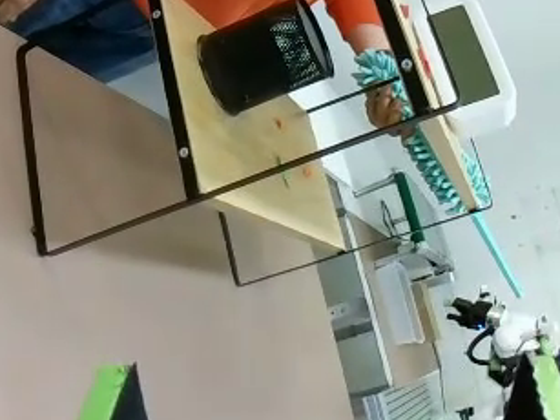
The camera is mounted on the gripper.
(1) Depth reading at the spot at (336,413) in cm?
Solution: 122.2 centimetres
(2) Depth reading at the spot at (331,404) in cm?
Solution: 120.8 centimetres
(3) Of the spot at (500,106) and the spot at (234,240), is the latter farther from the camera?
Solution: yes
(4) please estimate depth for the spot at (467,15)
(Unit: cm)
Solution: 61.5 centimetres
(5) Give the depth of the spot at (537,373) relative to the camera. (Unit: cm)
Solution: 12.8 centimetres
